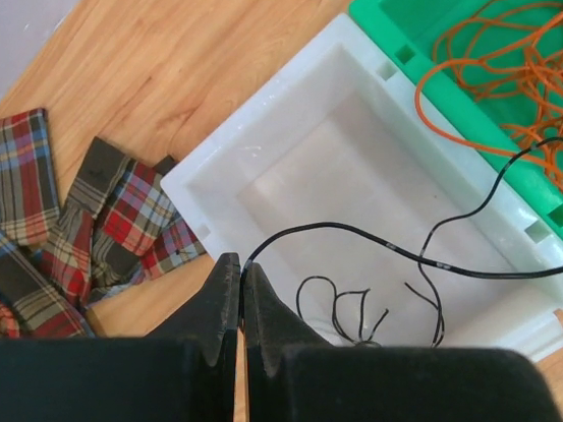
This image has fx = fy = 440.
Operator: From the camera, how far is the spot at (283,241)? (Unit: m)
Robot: Relative to the camera, the spot at (283,241) sits at a depth of 0.281 metres.
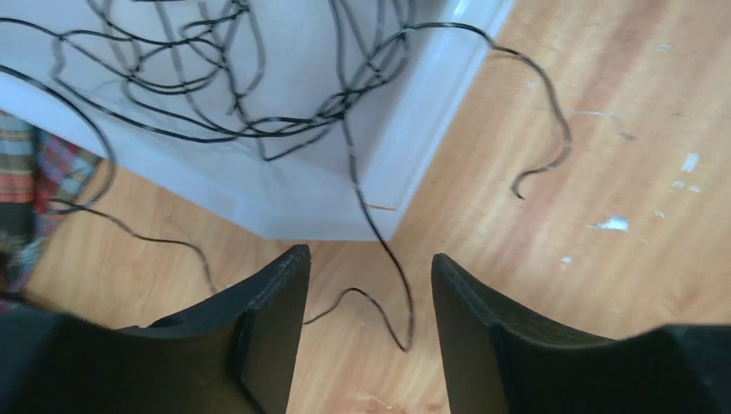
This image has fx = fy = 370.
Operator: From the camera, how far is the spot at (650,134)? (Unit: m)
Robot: Relative to the camera, the spot at (650,134) sits at a depth of 0.172 metres.
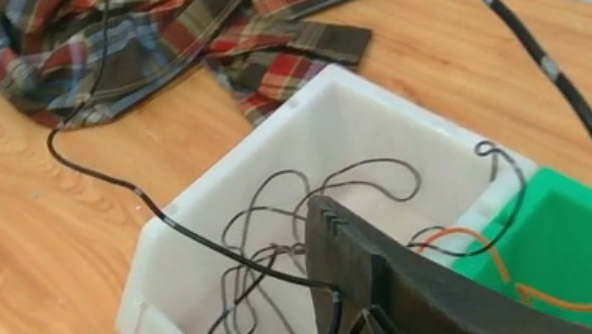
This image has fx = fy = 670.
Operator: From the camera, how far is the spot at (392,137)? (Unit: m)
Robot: Relative to the camera, the spot at (392,137) sits at a depth of 0.368 metres.
